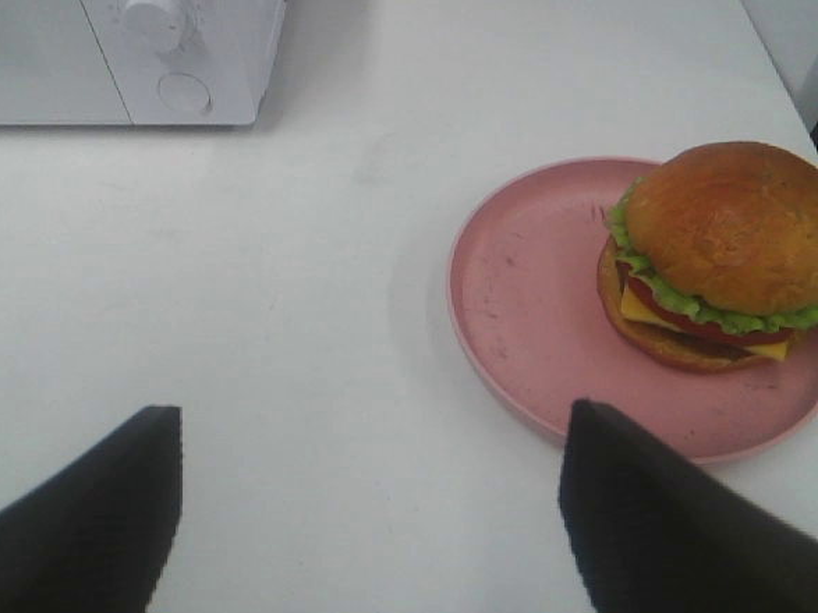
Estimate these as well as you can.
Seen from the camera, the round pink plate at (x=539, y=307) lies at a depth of 41.3 cm.
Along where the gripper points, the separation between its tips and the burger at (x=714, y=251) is 20.8 cm.
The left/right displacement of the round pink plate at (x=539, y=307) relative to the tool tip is 10.5 cm to the right.
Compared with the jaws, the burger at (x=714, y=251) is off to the right.
